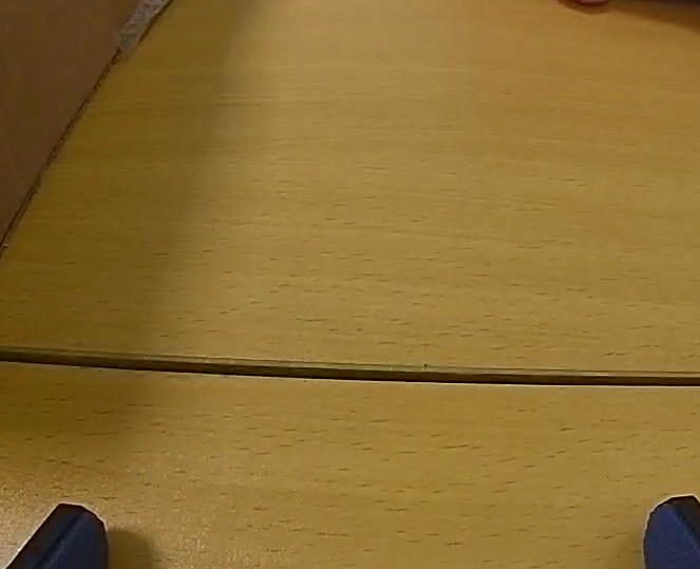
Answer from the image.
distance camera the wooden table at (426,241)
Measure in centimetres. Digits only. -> 16.3
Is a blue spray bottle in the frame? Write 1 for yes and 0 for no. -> 0
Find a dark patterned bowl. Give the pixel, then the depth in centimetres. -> Dark patterned bowl not found
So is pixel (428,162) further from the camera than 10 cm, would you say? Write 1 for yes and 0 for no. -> 1
